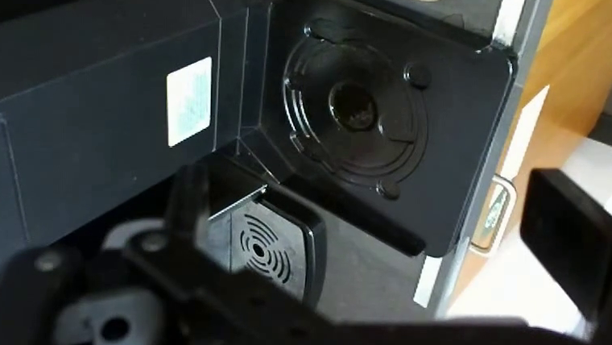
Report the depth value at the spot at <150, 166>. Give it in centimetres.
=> The depth of the spot at <150, 166> is 52.3 cm.
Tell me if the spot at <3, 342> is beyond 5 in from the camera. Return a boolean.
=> false
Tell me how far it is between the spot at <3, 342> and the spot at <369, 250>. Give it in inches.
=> The 3D distance between the spot at <3, 342> and the spot at <369, 250> comes to 22.1 in.
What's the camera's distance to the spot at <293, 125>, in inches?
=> The spot at <293, 125> is at a depth of 23.9 in.
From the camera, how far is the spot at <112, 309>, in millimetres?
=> Seen from the camera, the spot at <112, 309> lies at a depth of 111 mm.
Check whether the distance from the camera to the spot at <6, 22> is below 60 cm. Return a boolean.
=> true
